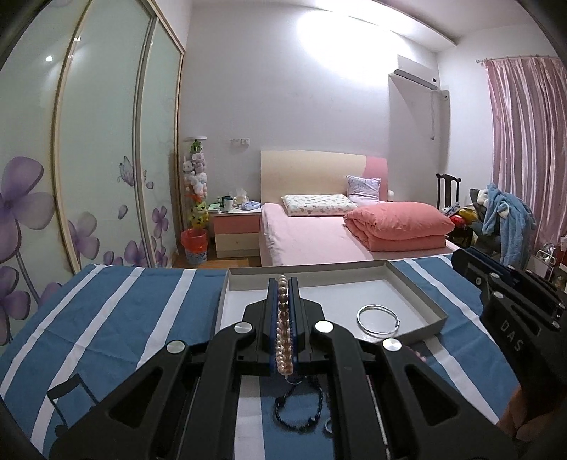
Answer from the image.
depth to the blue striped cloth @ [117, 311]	27.8 cm
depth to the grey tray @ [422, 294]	30.9 cm
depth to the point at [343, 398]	4.4 cm
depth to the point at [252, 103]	200.8 cm
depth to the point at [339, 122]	219.1 cm
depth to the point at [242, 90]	194.4 cm
